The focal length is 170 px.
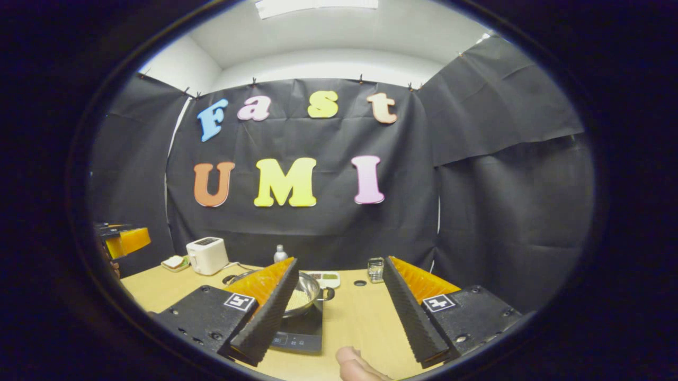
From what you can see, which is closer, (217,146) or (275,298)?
(275,298)

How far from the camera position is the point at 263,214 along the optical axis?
894mm

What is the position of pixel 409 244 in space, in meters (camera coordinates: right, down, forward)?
(0.414, 0.346, 0.928)

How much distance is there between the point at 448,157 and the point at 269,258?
1.243m

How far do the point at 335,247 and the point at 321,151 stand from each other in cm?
64.0

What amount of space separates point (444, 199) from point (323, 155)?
792 mm

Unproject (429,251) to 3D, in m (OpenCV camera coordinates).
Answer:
(0.566, 0.416, 0.923)

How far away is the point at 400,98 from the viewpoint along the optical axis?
109.2 centimetres

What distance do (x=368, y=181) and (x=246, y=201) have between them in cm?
72.5

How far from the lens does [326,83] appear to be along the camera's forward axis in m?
1.047

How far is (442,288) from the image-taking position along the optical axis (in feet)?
0.267

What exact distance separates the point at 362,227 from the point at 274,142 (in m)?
0.787

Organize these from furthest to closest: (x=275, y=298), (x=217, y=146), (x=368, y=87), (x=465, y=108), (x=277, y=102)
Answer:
1. (x=368, y=87)
2. (x=277, y=102)
3. (x=217, y=146)
4. (x=465, y=108)
5. (x=275, y=298)

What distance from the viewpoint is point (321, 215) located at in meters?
0.930

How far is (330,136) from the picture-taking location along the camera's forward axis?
1012 millimetres

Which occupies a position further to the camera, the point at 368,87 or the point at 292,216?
the point at 368,87

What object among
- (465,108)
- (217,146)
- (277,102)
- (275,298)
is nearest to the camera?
(275,298)

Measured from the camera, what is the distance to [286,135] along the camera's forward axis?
973mm

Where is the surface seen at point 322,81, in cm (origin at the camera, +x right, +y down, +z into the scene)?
(-14.5, -99.2, 104.3)

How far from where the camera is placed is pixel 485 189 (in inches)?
22.75

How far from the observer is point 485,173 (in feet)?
1.869

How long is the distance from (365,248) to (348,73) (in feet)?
5.163
